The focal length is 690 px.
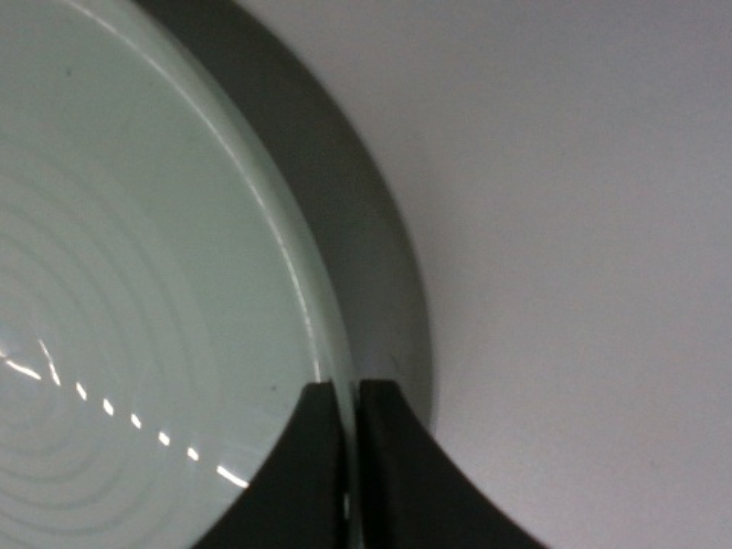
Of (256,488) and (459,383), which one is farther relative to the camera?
(459,383)

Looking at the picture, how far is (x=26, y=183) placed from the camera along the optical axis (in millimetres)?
164

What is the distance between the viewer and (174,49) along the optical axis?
0.149 meters

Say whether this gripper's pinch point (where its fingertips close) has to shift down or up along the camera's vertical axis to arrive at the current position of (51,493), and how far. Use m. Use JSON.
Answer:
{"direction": "down", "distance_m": 0.027}

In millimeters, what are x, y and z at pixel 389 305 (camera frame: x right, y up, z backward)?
(5, -7, -155)

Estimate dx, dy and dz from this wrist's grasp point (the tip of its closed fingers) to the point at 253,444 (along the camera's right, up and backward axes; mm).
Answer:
(-27, -10, -52)

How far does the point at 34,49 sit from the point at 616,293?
5.44 inches

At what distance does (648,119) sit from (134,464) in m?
0.145

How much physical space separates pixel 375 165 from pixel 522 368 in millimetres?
55

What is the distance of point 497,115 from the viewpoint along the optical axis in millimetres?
142

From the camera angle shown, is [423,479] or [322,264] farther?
[322,264]

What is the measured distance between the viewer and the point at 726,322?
145 mm

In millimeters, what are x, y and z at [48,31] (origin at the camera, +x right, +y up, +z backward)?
(-71, 54, -150)

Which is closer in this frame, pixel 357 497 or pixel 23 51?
pixel 357 497

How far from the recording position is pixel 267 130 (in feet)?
0.502

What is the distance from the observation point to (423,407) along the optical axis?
160 millimetres

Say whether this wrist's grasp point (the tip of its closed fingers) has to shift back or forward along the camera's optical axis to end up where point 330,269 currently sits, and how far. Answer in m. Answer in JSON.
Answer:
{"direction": "forward", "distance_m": 0.038}

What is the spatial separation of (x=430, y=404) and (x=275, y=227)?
5.4 cm

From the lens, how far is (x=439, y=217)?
14.9 centimetres

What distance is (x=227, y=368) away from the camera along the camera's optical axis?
16.7 cm

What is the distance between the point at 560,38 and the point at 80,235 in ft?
0.384

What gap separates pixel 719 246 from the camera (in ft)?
0.465

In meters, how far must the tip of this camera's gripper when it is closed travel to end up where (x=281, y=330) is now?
0.051

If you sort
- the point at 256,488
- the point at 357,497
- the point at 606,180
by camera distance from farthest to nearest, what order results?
1. the point at 606,180
2. the point at 357,497
3. the point at 256,488

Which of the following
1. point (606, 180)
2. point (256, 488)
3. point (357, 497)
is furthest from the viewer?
point (606, 180)

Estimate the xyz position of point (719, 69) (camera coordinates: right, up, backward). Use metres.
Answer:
(0.066, 0.038, -0.134)

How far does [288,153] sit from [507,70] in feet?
0.161
